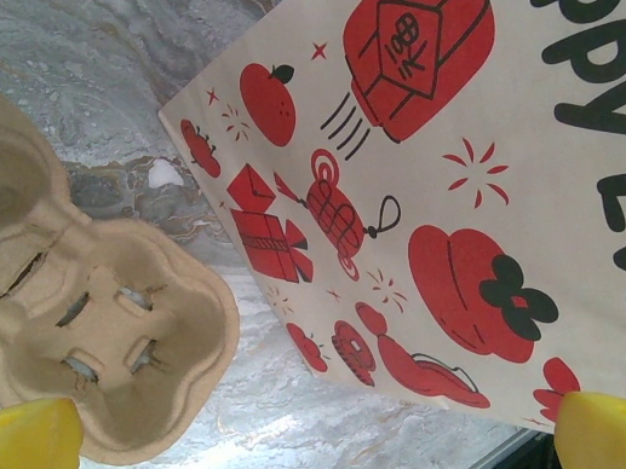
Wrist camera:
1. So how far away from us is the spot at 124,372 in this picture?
That's 10.2 inches.
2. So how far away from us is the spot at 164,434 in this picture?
That's 9.0 inches.
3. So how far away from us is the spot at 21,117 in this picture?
That's 8.1 inches.
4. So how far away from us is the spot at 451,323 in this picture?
That's 7.8 inches.
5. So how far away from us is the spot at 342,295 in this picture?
That's 10.0 inches.
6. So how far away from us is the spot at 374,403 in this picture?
That's 14.5 inches.
